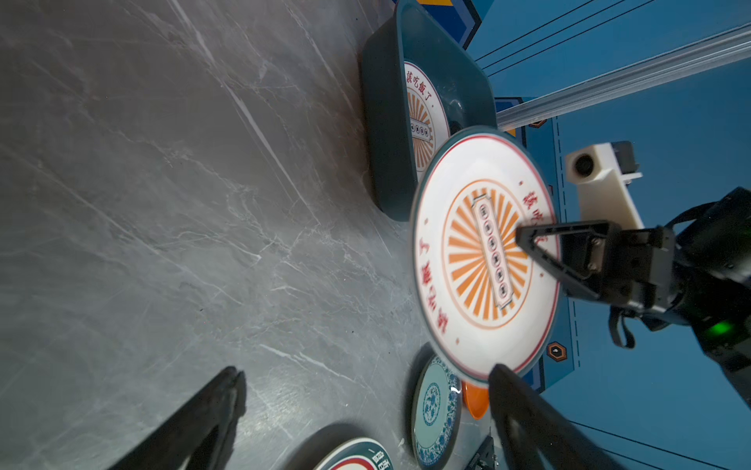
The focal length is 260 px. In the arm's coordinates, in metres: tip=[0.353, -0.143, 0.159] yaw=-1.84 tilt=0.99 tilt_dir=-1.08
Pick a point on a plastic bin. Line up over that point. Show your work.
Plastic bin: pixel (381, 122)
Going straight down, the gripper lands at: (213, 328)
Gap right in the image: about 0.148 m
Gap up in the image: about 0.196 m
Image right, in the arm's axes = (cos(yaw), sin(yaw)) = (cos(-1.84), sin(-1.84)) = (-0.266, -0.964)
Image up, in the arm's axes = (-sin(yaw), cos(yaw)) = (0.964, -0.266)
Move = gap right * image right + gap up * image up = 0.148 * (-0.266, -0.964) + 0.196 * (0.964, -0.266) = (0.150, -0.195) m
New position = tip + move = (0.353, -0.143) + (0.150, -0.195) = (0.503, -0.338) m
Length of the move = sqrt(0.150^2 + (-0.195)^2) = 0.246 m
Lined up before moving (within 0.02 m)? 0.246 >= 0.02, so no
